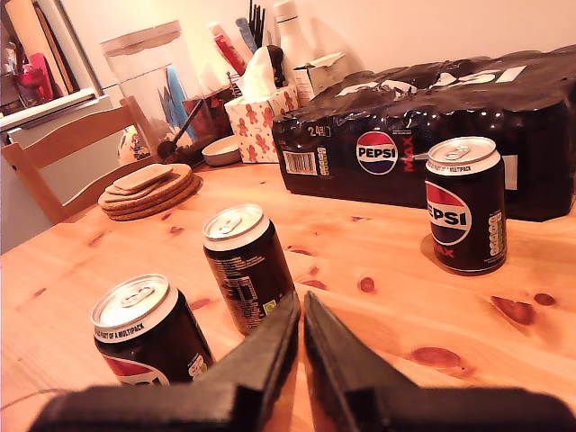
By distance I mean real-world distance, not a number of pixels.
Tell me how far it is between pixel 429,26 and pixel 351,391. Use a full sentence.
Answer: Pixel 351,391 lies at a distance from pixel 429,26 of about 28.4in.
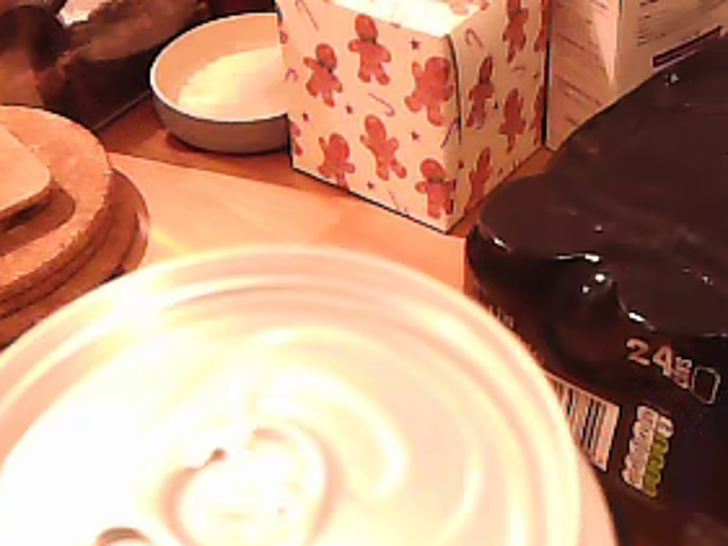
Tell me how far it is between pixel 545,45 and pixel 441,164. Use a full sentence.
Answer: Pixel 441,164 lies at a distance from pixel 545,45 of about 3.6in.
